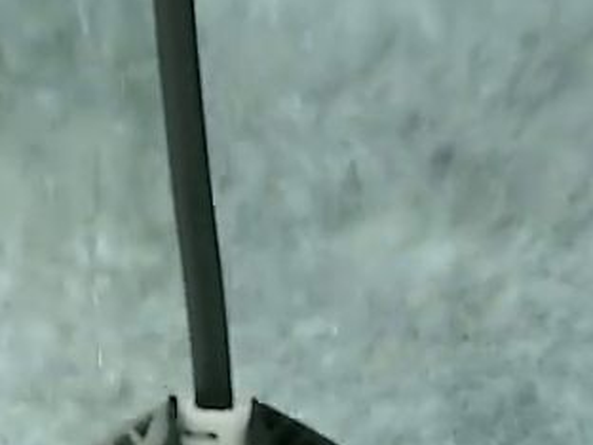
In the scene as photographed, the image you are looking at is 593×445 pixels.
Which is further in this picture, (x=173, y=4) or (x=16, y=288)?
(x=16, y=288)

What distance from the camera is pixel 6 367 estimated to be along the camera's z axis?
0.20 meters

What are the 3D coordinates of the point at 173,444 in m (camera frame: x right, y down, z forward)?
(-0.018, 0.033, 0.124)

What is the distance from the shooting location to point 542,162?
0.565 ft

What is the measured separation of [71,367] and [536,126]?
11.8 cm

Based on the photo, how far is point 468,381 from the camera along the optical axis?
18.4 cm

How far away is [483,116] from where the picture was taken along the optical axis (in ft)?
0.57

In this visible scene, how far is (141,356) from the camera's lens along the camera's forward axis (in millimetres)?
198

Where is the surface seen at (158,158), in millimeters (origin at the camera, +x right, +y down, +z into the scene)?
(-30, -14, 187)

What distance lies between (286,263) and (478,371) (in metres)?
0.05

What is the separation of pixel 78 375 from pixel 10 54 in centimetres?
7.4

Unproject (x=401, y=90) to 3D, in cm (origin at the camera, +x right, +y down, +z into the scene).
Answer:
(2.1, -2.6, 17.4)

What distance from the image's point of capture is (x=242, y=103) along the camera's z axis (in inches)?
7.09

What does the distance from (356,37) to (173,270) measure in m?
0.06

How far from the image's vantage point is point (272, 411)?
0.421 feet

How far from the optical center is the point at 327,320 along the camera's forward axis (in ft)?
0.61

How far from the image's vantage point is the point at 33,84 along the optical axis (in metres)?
0.19

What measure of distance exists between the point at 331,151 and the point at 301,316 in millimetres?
37

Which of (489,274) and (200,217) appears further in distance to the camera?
(489,274)

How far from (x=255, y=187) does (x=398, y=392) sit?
55mm
